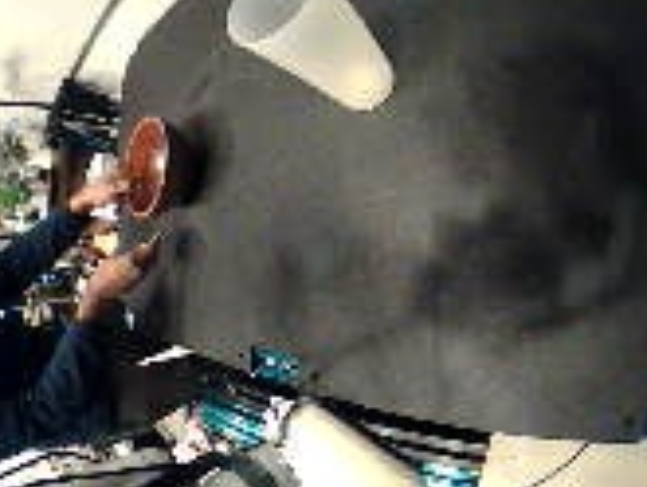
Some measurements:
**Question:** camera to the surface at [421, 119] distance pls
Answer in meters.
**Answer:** approx. 0.317 m

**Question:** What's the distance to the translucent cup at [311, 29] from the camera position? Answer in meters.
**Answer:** approx. 0.202 m

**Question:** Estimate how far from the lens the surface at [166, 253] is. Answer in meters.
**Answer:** approx. 0.586 m

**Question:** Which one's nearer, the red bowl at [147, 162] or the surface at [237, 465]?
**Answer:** the surface at [237, 465]

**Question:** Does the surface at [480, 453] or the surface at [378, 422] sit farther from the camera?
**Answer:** the surface at [378, 422]

